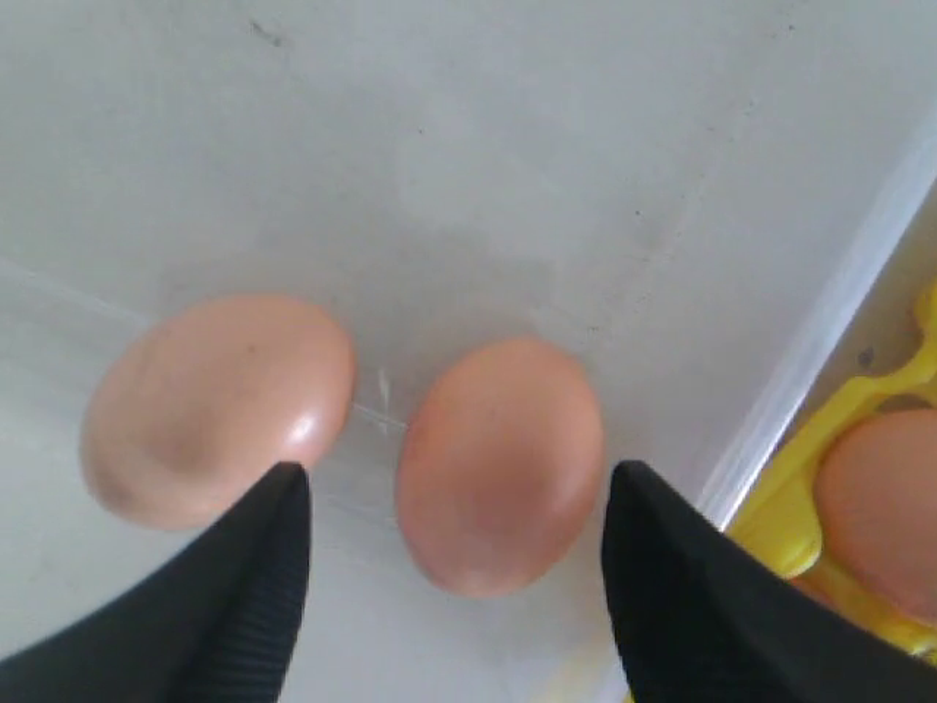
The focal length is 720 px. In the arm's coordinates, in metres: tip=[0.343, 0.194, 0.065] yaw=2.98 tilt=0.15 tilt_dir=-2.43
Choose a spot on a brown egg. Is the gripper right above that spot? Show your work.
Brown egg: pixel (236, 387)
Spot straight below the gripper: (452, 464)
Offset right in the image ≈ -0.039 m
Offset up in the image ≈ 0.016 m
Image right, in the arm's axes = (cos(yaw), sin(yaw)) = (cos(2.98), sin(2.98)) = (-0.987, 0.161)
Image up, in the arm's axes = (-sin(yaw), cos(yaw)) = (-0.161, -0.987)
Move = offset right * image right + offset up * image up = -0.039 * (-0.987, 0.161) + 0.016 * (-0.161, -0.987) = (0.036, -0.022) m
New position = tip + move = (0.343, 0.194) + (0.036, -0.022) = (0.379, 0.172) m
Distance to move = sqrt(0.036^2 + (-0.022)^2) = 0.042 m
Lined up (within 0.02 m)? 0.042 >= 0.02, so no
